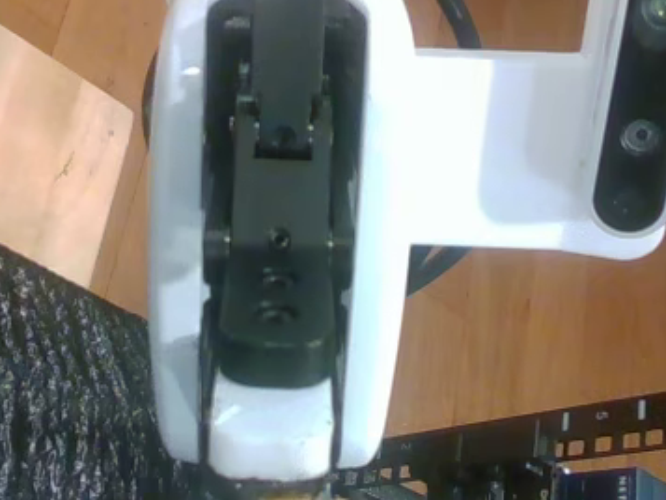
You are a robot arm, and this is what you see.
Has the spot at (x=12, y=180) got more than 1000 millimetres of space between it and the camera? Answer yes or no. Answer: no
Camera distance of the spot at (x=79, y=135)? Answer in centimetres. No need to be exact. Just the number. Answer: 77
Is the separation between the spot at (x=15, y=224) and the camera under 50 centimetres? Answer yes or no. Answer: no
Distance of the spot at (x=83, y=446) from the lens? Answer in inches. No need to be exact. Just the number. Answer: 23
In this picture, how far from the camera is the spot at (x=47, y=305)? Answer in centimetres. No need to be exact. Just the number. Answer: 59
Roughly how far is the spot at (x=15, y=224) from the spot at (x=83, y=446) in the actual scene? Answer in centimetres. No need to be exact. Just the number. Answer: 19
